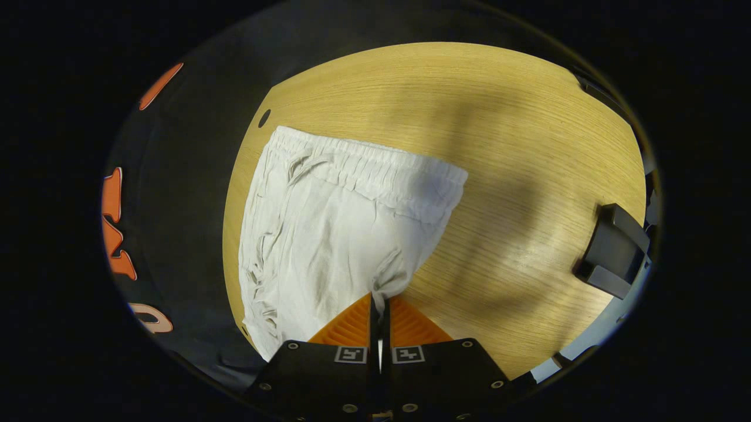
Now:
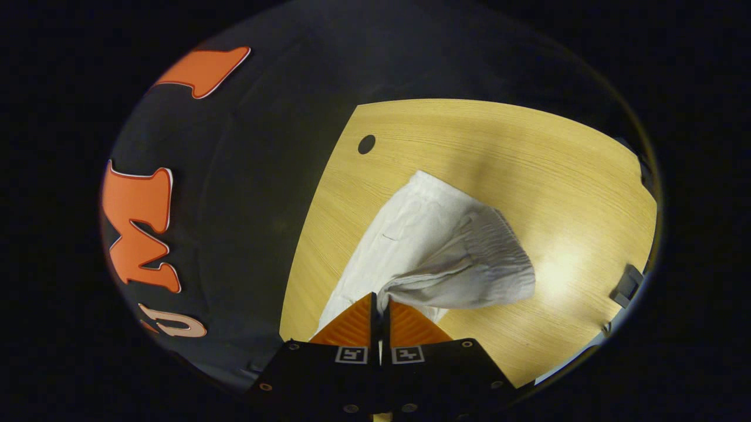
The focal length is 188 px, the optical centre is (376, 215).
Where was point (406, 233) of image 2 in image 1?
[267, 189]
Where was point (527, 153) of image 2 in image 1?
[386, 74]
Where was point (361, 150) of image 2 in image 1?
[260, 124]
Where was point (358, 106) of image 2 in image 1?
[271, 88]
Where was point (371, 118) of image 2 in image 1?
[275, 94]
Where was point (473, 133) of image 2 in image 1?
[337, 78]
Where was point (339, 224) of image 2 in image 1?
[240, 197]
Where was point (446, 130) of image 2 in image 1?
[317, 84]
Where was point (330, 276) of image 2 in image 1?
[239, 251]
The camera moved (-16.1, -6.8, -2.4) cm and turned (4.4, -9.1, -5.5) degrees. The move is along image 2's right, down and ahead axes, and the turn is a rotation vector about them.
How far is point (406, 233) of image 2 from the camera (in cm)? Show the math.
In image 1: (267, 189)
Lens distortion: too large to triangulate
Depth ~ 28.8 cm
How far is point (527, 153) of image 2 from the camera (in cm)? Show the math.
In image 1: (386, 74)
Lens distortion: too large to triangulate
Depth ~ 18.8 cm
